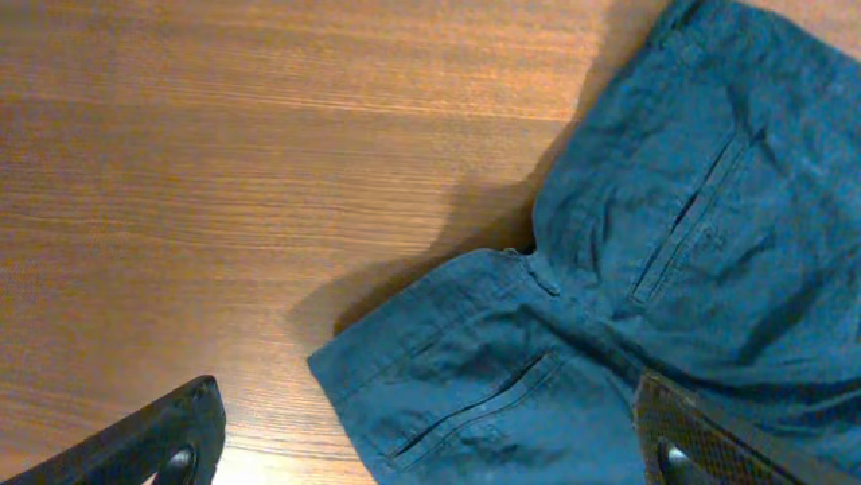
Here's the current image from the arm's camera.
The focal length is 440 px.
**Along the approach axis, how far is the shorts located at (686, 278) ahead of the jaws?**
20.2 cm

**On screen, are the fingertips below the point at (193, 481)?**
no

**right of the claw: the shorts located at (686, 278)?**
yes

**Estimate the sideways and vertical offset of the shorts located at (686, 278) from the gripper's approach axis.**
right 18.5 cm, down 8.9 cm

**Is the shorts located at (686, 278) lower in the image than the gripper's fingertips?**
no

